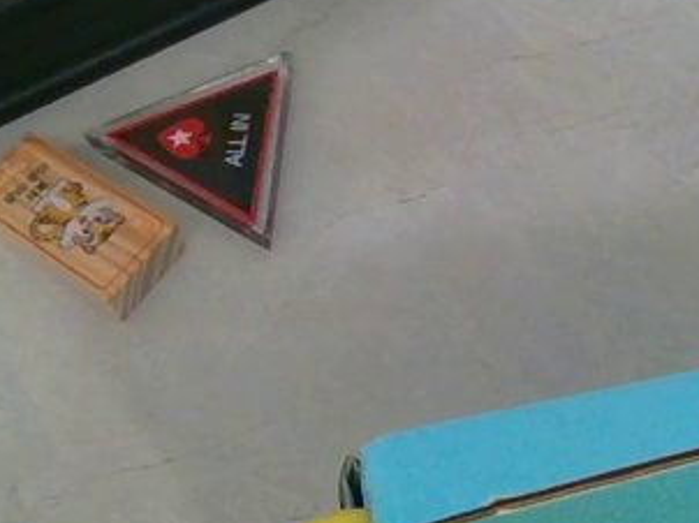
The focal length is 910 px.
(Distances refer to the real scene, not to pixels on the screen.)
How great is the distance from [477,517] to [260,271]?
18.4 cm

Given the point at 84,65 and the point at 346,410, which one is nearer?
the point at 346,410

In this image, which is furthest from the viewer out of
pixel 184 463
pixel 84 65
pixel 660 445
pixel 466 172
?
pixel 84 65

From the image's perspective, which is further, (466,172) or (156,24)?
(156,24)

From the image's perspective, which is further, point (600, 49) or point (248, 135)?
point (600, 49)

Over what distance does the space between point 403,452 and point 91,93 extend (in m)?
0.240

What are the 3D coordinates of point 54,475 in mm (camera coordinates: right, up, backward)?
(-76, -55, -239)

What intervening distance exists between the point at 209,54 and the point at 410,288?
11.2cm

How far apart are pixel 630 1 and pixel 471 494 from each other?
0.869 feet

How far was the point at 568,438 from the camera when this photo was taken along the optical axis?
9.3 centimetres

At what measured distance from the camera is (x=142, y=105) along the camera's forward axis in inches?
11.72

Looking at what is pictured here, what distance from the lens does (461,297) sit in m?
0.258

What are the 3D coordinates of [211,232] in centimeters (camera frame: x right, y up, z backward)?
(-4.1, 0.9, -27.2)

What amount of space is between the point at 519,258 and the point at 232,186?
8.7cm

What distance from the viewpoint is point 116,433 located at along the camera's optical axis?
0.243 metres

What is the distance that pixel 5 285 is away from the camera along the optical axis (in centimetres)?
26.7

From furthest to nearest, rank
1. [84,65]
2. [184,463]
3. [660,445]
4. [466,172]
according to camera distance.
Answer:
[84,65]
[466,172]
[184,463]
[660,445]

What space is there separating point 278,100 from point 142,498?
126 millimetres

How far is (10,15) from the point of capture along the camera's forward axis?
269 mm

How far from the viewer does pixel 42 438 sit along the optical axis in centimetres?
24.4

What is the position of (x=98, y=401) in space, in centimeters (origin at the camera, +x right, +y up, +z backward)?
(-6.7, -3.8, -24.8)

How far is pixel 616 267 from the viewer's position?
0.260m

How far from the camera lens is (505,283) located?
0.259 metres
